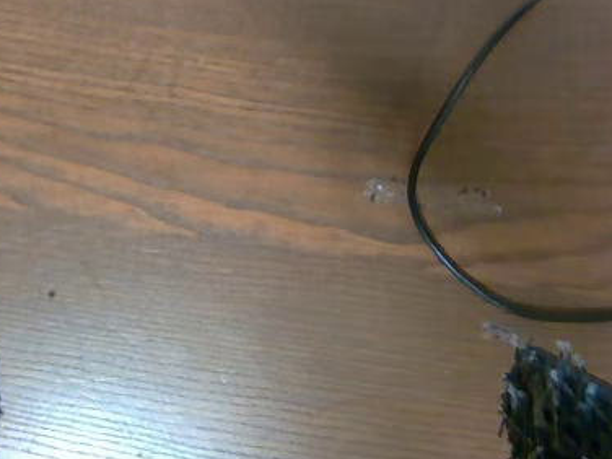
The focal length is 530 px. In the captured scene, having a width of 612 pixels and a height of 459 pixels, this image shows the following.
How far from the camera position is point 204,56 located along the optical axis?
1.065ft

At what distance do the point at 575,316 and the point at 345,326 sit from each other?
5.31 inches

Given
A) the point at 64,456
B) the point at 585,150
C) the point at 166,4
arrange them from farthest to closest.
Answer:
the point at 585,150
the point at 166,4
the point at 64,456

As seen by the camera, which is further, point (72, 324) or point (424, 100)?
point (424, 100)

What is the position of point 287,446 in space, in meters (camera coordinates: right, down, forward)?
(-0.012, 0.125, 0.311)

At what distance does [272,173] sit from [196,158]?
4.8 centimetres

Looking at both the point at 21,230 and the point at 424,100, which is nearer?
the point at 21,230

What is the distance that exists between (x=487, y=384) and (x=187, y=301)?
0.594 feet

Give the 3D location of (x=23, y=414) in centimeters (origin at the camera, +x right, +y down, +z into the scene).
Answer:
(-16.6, 10.9, 29.4)

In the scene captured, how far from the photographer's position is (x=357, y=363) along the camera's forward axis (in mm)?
319

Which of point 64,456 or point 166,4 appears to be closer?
point 64,456

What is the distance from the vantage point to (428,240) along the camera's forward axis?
1.080 feet

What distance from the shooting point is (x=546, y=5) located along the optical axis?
13.86 inches

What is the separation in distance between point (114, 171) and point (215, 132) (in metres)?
0.067

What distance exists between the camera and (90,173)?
0.310 meters

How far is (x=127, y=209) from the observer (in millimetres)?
311

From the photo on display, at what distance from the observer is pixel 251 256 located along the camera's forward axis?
31.8 cm

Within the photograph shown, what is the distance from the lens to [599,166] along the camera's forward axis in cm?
34.6

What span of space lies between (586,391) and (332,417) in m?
0.249

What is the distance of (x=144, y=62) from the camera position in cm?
32.0

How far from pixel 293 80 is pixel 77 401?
234 mm

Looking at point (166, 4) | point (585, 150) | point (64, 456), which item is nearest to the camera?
point (64, 456)

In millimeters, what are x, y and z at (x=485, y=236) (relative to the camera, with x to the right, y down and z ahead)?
(106, 4, 334)
